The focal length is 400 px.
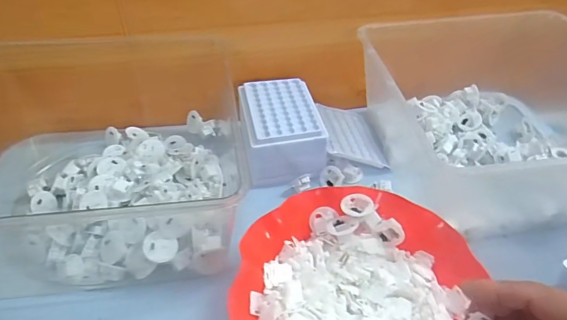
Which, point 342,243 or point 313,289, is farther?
point 342,243

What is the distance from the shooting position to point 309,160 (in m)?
0.511

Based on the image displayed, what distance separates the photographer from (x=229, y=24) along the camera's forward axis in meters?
0.613

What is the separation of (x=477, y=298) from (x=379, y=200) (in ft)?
0.553

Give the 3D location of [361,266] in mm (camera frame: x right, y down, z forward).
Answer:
(74, 101, 383)

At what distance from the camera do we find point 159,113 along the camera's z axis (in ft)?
1.945

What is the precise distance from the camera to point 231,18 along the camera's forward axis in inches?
24.16

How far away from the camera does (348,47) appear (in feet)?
2.069

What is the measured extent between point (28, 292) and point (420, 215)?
0.396m

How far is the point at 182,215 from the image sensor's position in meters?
0.402

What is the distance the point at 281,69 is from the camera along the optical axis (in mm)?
650

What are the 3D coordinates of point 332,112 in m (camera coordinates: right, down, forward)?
(0.074, -0.072, 0.612)

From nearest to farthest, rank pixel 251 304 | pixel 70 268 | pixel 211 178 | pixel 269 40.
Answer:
pixel 251 304 → pixel 70 268 → pixel 211 178 → pixel 269 40

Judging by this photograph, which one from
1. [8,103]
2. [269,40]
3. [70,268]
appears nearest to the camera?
[70,268]

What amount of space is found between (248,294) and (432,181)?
0.903ft

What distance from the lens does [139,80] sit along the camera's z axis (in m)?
0.568

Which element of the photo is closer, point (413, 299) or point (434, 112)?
point (413, 299)

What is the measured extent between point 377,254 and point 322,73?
1.145ft

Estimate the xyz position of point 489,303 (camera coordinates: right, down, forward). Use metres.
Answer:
(0.134, 0.093, 0.263)

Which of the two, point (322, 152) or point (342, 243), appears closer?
point (342, 243)

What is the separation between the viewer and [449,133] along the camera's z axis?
22.38 inches

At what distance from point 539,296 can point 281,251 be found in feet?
0.759

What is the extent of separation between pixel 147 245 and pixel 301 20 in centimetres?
40.9
